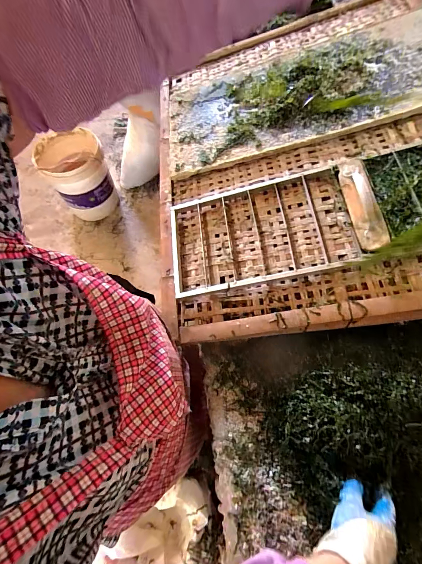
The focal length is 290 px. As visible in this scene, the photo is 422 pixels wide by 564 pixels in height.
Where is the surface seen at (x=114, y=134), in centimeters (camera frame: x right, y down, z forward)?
(-71.3, -108.3, 214.6)

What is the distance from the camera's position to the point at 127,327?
0.295m

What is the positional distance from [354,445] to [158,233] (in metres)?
1.436

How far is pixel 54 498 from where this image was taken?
199 millimetres

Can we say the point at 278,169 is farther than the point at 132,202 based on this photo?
No

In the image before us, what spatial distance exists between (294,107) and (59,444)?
2.804 feet

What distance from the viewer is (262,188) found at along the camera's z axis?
0.706 meters

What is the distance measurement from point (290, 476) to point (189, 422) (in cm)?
22.2

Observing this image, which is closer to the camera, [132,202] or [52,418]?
[52,418]

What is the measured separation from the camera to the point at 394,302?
541 millimetres

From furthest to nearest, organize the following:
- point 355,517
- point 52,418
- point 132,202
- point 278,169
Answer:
point 132,202 > point 278,169 > point 355,517 > point 52,418

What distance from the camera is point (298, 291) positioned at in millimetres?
603

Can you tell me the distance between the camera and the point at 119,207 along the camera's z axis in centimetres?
180.9

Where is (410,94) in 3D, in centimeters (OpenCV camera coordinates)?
(46.8, -43.9, 68.4)

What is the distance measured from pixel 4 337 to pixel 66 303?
0.071 metres

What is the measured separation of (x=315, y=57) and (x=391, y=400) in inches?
33.69

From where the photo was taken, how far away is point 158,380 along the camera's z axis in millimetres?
309

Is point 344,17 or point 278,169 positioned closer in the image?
point 278,169

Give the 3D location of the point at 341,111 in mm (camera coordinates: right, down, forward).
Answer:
(320, -417, 714)

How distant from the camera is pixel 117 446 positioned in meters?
0.244

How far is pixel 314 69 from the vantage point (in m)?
0.759

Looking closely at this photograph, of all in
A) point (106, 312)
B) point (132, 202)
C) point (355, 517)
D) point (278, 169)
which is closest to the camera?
point (106, 312)

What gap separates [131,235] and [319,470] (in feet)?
5.036
